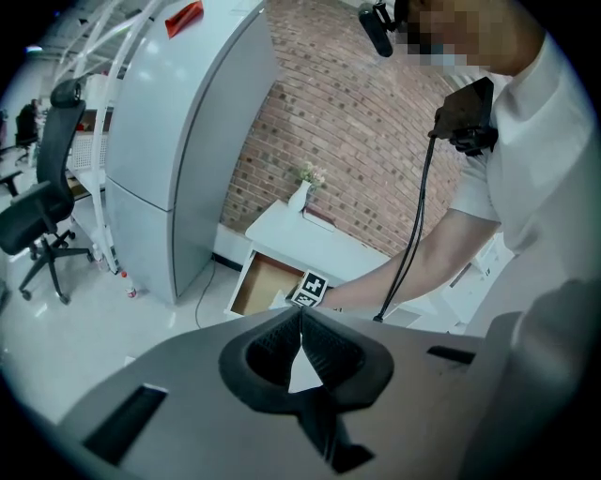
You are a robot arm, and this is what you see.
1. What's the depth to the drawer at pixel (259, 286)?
about 64.5 cm
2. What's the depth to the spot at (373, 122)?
about 81.5 cm
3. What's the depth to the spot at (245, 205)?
about 109.9 cm
